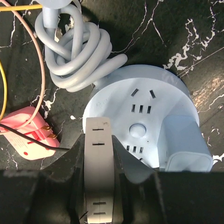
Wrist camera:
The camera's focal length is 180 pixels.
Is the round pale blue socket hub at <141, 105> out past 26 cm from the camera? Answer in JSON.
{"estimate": false}
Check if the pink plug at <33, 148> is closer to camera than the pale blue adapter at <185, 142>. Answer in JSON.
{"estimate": false}
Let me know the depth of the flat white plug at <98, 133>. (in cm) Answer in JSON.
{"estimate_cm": 11.8}
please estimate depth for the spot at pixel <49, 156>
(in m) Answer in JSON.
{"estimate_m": 0.221}
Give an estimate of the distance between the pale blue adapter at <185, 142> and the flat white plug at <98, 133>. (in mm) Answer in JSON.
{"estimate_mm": 58}
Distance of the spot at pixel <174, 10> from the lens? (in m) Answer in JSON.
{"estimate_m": 0.139}
